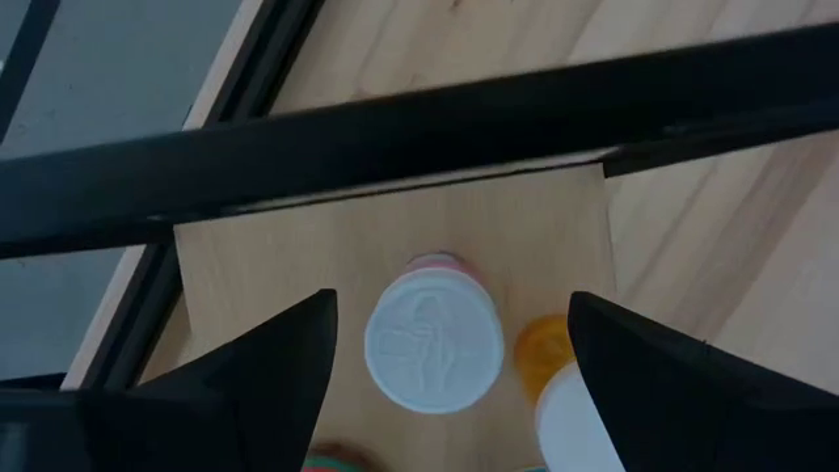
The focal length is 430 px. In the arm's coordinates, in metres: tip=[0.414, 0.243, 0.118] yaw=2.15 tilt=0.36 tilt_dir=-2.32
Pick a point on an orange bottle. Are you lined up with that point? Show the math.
Orange bottle: pixel (540, 344)
Where the gripper would land: (462, 309)
Gap right in the image ≈ 0.032 m
Gap up in the image ≈ -0.023 m
Image right, in the arm's axes = (cos(yaw), sin(yaw)) = (cos(2.15), sin(2.15)) = (-0.547, 0.837)
Image up, in the arm's axes = (-sin(yaw), cos(yaw)) = (-0.837, -0.547)
Move = gap right × image right + gap up × image up = 0.032 × (-0.547, 0.837) + (-0.023) × (-0.837, -0.547) = (0.002, 0.039) m
Target = tip + move = (0.414, 0.243) + (0.002, 0.039) = (0.416, 0.282) m
Distance to move = √(0.002² + 0.039²) = 0.039 m
Lined up (within 0.02 m)? 0.039 ≥ 0.02, so no
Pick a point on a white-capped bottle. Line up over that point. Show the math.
White-capped bottle: pixel (433, 344)
Where the gripper would land: (462, 309)
Gap right in the image ≈ -0.008 m
Gap up in the image ≈ -0.009 m
Image right, in the arm's axes = (cos(yaw), sin(yaw)) = (cos(2.15), sin(2.15)) = (-0.547, 0.837)
Image up, in the arm's axes = (-sin(yaw), cos(yaw)) = (-0.837, -0.547)
Move = gap right × image right + gap up × image up = -0.008 × (-0.547, 0.837) + (-0.009) × (-0.837, -0.547) = (0.012, -0.002) m
Target = tip + move = (0.414, 0.243) + (0.012, -0.002) = (0.426, 0.241) m
Distance to move = √(0.012² + (-0.002)²) = 0.012 m
Lined up before the move (within 0.02 m)? 0.012 < 0.02, so yes
